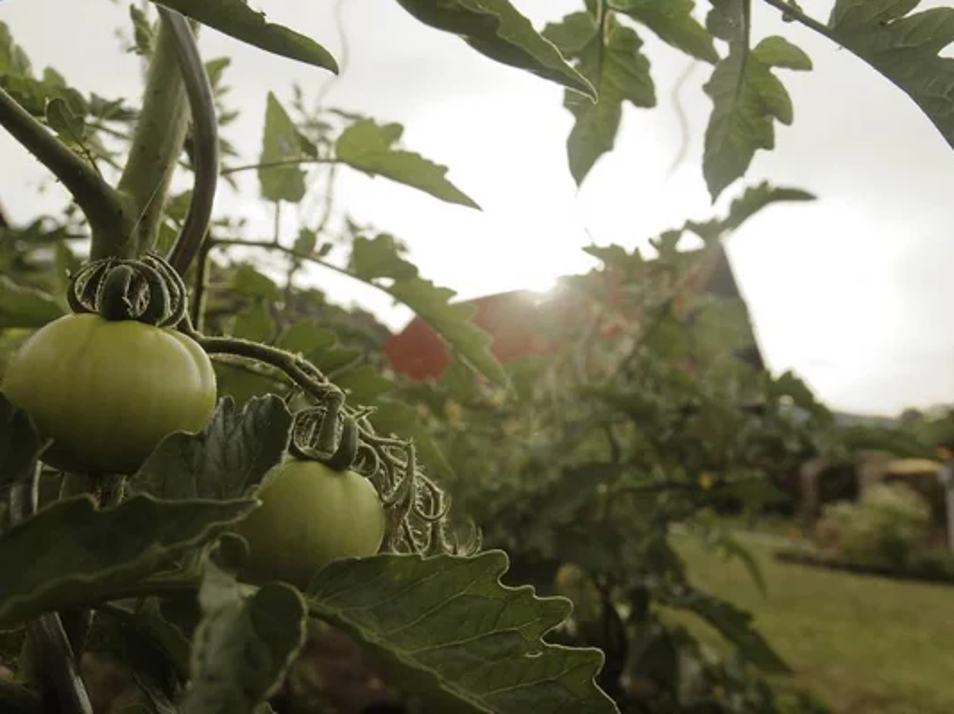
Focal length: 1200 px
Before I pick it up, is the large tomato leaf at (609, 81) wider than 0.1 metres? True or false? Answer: false
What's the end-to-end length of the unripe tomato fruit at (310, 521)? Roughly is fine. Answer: 0.05 metres
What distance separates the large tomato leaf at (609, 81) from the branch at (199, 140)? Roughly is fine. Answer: 0.26 metres
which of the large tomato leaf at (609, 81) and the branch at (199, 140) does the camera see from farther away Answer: the large tomato leaf
